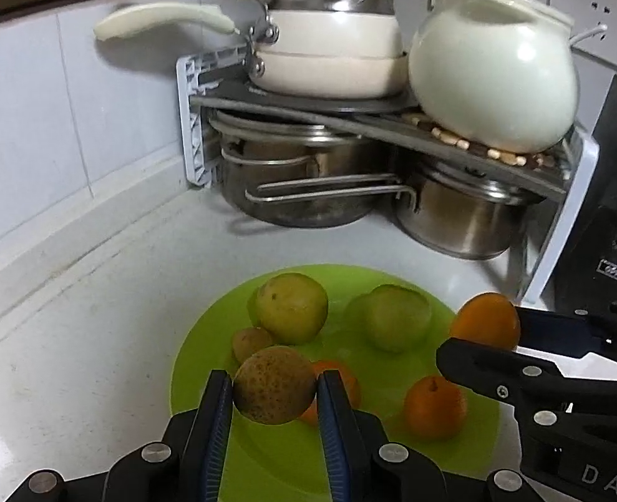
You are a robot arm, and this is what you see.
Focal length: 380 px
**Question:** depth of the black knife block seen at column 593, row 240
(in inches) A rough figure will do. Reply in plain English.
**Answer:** Measured from the camera, the black knife block seen at column 593, row 240 is 11 in away.

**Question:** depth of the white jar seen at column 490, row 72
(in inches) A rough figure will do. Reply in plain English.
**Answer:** Measured from the camera, the white jar seen at column 490, row 72 is 9 in away.

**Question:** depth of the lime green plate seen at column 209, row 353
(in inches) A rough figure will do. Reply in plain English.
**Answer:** Measured from the camera, the lime green plate seen at column 209, row 353 is 10 in away.

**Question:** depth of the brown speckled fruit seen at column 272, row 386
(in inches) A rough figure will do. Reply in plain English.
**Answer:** Measured from the camera, the brown speckled fruit seen at column 272, row 386 is 4 in away.

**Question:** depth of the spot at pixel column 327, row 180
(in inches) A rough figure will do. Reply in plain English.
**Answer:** Measured from the camera, the spot at pixel column 327, row 180 is 14 in away.

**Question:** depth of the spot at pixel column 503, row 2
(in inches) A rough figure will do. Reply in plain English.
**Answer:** Measured from the camera, the spot at pixel column 503, row 2 is 8 in away.

